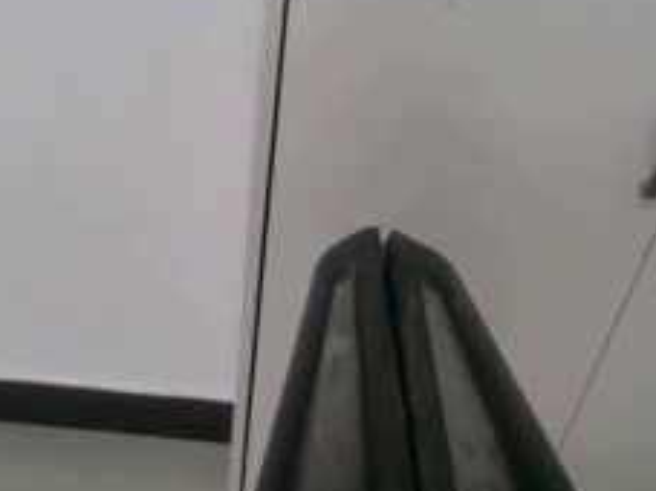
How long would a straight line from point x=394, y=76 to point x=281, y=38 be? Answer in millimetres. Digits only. 75
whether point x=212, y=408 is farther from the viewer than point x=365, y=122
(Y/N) Y
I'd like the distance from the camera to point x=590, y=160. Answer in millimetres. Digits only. 641
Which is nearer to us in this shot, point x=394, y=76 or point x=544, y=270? point x=394, y=76
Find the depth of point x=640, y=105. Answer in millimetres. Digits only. 614
